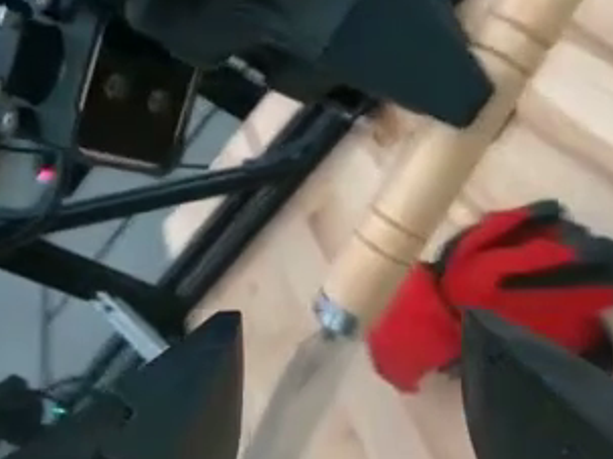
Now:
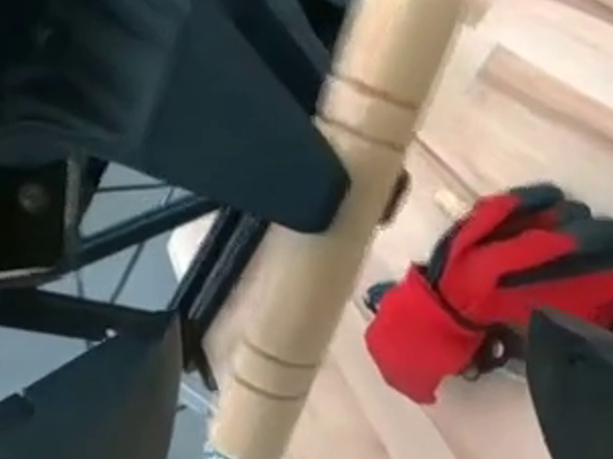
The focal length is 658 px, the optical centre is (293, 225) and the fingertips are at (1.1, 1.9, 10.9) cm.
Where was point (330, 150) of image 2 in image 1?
[479, 66]
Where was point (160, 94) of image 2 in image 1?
[353, 3]
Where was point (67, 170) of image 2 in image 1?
[189, 84]
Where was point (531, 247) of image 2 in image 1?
[533, 254]
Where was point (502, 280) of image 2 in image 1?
[503, 281]
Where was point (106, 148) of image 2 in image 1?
[292, 41]
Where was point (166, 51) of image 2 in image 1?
out of view
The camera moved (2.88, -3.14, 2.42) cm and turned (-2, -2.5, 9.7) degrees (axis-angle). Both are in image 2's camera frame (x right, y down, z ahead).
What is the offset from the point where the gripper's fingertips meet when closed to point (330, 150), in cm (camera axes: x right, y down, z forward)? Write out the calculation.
In image 1: (479, 66)
Lens distortion: small
Corrected for the turn = (479, 66) rotated by (2, 2.5, -9.7) degrees = (480, 7)
Parallax in x = 480 − 330 = 150 px
Pixels from centre = 480 − 293 = 187 px
Depth = (focal length × move right − pixels from centre × move ahead) ÷ parallax = (658 × 2.88 − 187 × 2.42) ÷ 150 = (1895.04 − 452.54) ÷ 150 = 1442.5 ÷ 150 = 9.6 cm
Right of the camera = (x − centre x) × depth ÷ focal length = (330 − 293) × 9.6 ÷ 658 = 0.5 cm
Down from the camera = (y − centre y) × depth ÷ focal length = (150 − 225) × 9.6 ÷ 658 = -1.1 cm
From the fingertips = (right, down, depth) − fingertips = (0.5, -1.1, 9.6) − (1.1, 1.9, 10.9) = (-0.6, -3.0, -1.3) cm
Would the fingertips close on that exact spot? no
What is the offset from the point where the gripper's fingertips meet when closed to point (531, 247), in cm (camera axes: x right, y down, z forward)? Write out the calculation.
In image 1: (533, 254)
Lens distortion: small
Corrected for the turn = (533, 254) rotated by (2, 2.5, -9.7) degrees = (566, 187)
Parallax in y = 187 − 247 = -60 px
Pixels from centre = 187 − 225 = -38 px
Depth = (focal length × move down − pixels from centre × move ahead) ÷ parallax = (658 × (-3.14) − (-38) × 2.42) ÷ (-60) = (-2066.12 − (-91.96)) ÷ (-60) = -1974.16 ÷ (-60) = 32.9 cm
Right of the camera = (x − centre x) × depth ÷ focal length = (531 − 293) × 32.9 ÷ 658 = 11.9 cm
Down from the camera = (y − centre y) × depth ÷ focal length = (247 − 225) × 32.9 ÷ 658 = 1.1 cm
From the fingertips = (right, down, depth) − fingertips = (11.9, 1.1, 32.9) − (1.1, 1.9, 10.9) = (10.8, -0.8, 22.0) cm
Would the fingertips close on that exact spot? no
